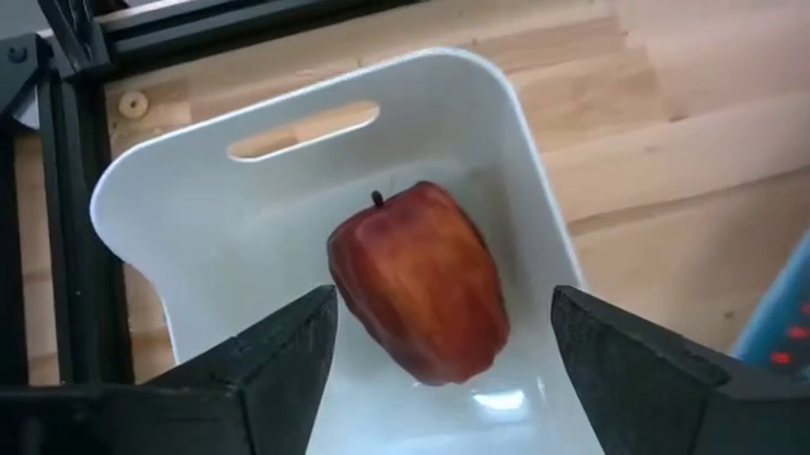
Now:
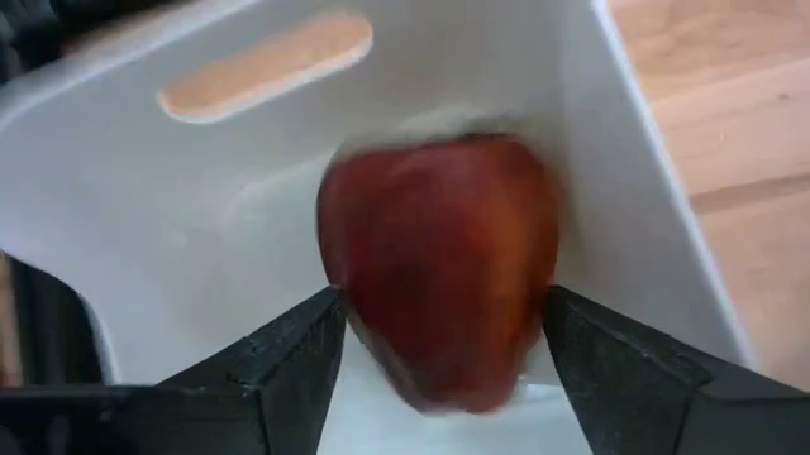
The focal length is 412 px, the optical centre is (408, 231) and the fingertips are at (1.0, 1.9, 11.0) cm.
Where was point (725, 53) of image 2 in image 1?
[612, 117]
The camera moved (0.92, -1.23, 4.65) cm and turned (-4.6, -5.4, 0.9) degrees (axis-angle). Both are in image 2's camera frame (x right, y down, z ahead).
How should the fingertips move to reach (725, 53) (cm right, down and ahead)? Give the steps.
Match in image 1: (612, 117)
Lens distortion: small
Corrected for the turn = (612, 117) rotated by (4.6, 5.4, -0.9) degrees = (667, 69)
Parallax in x = 667 - 725 = -58 px
Pixels from centre = 667 - 408 = 259 px
Depth = (focal length · move right - pixels from centre · move ahead) / parallax = (412 · 0.92 - 259 · 4.65) / (-58) = (379.04 - 1204.35) / (-58) = -825.31 / (-58) = 14.2 cm
Right of the camera ≈ 11.1 cm
Down from the camera ≈ -6.2 cm
Offset = (right, down, depth) - fingertips = (11.1, -6.2, 14.2) - (1.0, 1.9, 11.0) = (10.1, -8.1, 3.2) cm
If I closed now, would that point be between the fingertips? no
